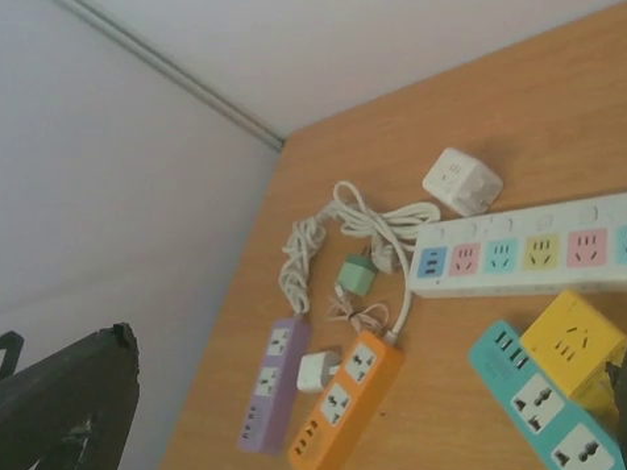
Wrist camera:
Prompt: Would the teal power strip be cut away before the middle if you cropped the photo bit by bit from its right side?
Response: Yes.

Prompt: Would rotating the camera to the right push the teal power strip further from the centre of view?
Response: No.

